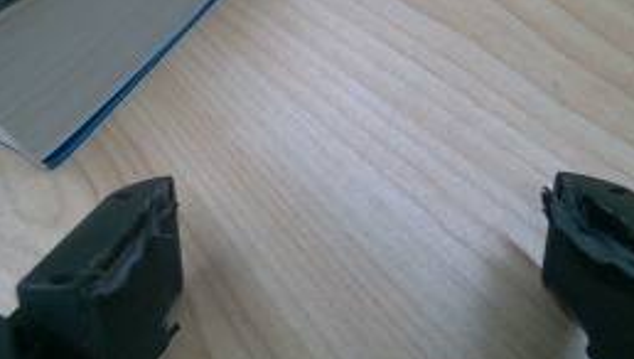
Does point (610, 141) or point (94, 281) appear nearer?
point (94, 281)

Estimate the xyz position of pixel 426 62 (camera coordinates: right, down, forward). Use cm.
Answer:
(2.7, -2.9, 13.1)

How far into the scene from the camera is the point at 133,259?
0.230 ft

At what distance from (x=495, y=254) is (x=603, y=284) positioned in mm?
33

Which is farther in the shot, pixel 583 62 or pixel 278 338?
pixel 583 62

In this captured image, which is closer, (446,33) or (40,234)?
(40,234)

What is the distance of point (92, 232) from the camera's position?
71mm

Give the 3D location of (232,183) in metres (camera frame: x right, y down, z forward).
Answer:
(-0.018, 0.001, 0.115)

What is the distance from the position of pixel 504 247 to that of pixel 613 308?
0.035m

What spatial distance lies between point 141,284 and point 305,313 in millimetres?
38

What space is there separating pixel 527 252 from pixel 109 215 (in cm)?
7.9

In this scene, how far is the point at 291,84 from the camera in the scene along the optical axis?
12.8 cm

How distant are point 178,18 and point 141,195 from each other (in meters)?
0.066

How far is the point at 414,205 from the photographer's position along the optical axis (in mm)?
112

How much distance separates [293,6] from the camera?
0.461 ft

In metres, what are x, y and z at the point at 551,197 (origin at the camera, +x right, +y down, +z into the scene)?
(0.040, 0.003, 0.090)

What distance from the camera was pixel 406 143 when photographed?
0.393 ft

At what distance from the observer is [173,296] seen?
9.9cm

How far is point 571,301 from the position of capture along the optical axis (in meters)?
0.083

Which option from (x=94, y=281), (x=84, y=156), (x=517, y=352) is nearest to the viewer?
(x=94, y=281)

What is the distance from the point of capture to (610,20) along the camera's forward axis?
0.138 metres

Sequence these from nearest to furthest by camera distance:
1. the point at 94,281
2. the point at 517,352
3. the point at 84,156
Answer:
the point at 94,281, the point at 517,352, the point at 84,156
